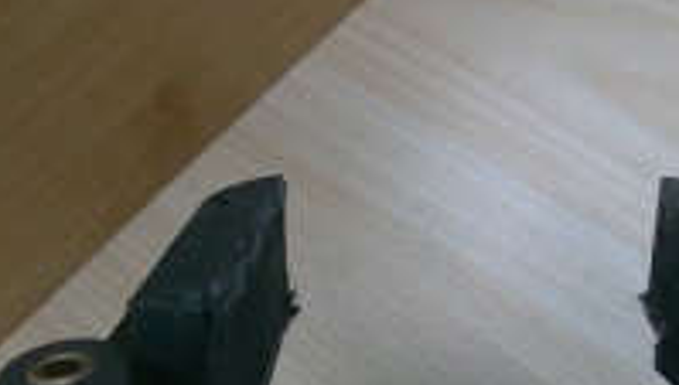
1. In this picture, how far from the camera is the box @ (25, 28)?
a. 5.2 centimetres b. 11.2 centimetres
b. 11.2 centimetres
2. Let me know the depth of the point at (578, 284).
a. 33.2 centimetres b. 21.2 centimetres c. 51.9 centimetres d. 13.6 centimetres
d. 13.6 centimetres
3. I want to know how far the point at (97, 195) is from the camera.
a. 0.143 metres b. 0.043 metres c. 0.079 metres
a. 0.143 metres
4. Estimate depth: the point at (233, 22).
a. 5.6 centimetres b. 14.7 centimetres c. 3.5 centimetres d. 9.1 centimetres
b. 14.7 centimetres
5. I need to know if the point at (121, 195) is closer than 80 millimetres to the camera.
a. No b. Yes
a. No
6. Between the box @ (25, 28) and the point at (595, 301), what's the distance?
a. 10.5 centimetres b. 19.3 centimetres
a. 10.5 centimetres
